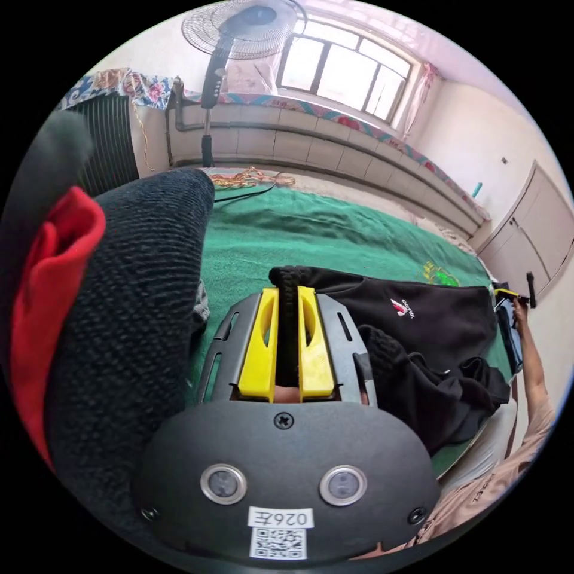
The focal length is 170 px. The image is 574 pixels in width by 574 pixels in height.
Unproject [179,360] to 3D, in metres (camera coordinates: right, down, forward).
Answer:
(-0.059, 0.037, 0.075)

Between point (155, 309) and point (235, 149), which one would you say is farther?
point (235, 149)

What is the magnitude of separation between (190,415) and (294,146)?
4.737 ft

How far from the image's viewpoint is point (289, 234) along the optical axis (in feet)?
1.405

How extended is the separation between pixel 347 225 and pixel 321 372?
0.517m

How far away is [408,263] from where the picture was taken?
479 millimetres

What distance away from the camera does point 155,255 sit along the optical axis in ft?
0.242

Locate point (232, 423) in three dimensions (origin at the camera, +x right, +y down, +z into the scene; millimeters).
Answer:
(-19, 44, 44)

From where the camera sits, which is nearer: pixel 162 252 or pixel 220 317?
pixel 162 252

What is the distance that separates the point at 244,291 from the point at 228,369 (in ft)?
0.815

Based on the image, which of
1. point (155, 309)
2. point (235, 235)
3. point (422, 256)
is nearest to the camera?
point (155, 309)

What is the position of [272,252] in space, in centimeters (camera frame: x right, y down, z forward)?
(-3.6, -9.0, 37.7)

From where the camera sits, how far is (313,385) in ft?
0.207

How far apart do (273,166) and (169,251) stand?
53.92 inches

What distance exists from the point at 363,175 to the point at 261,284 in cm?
147.6

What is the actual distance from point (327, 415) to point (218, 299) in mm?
279

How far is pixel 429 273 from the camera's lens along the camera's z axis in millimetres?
480

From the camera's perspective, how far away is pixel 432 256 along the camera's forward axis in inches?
21.54

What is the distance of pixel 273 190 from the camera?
52.5 centimetres

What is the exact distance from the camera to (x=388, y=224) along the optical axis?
558 mm

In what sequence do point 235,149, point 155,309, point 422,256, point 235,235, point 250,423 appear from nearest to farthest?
point 250,423, point 155,309, point 235,235, point 422,256, point 235,149

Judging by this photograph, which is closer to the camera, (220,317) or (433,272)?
(220,317)

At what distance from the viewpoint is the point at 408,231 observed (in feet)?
1.898
